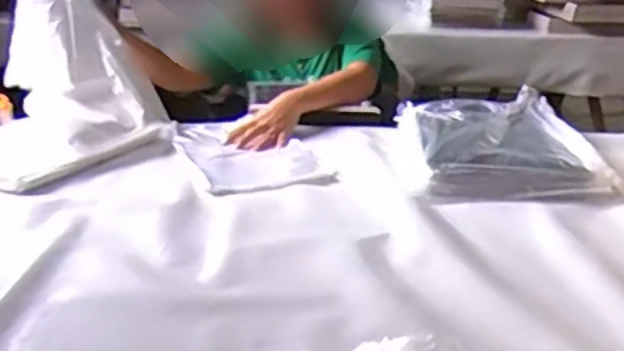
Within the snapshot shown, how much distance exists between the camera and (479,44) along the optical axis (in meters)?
2.375

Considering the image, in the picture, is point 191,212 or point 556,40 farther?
point 556,40

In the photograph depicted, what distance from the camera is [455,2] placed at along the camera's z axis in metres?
2.565

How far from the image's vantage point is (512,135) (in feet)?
4.067

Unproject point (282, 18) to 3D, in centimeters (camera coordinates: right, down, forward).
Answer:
(-7.3, -38.4, 185.5)

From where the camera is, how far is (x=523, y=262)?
3.157ft

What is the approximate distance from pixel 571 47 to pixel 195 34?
1394 mm

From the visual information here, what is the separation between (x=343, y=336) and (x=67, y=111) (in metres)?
0.734

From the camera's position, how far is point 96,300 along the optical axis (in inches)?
33.93

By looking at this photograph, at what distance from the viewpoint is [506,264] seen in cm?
94.9

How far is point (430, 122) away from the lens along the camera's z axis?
4.351 ft

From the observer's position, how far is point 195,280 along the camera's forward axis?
0.905 meters

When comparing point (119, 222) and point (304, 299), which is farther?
point (119, 222)

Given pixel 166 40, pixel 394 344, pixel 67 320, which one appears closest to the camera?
pixel 394 344

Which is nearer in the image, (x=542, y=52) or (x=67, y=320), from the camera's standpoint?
(x=67, y=320)

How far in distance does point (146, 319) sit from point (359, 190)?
17.28 inches

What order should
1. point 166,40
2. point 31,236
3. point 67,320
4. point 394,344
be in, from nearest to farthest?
point 394,344 < point 67,320 < point 31,236 < point 166,40

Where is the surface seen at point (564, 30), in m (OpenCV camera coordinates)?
(0.856, -0.492, 2.530)

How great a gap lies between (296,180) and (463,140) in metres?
0.270

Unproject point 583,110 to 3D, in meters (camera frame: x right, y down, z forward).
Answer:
(0.973, -0.233, 2.688)

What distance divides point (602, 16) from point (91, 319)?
7.040 feet

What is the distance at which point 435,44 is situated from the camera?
2338mm

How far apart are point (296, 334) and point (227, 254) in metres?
0.204
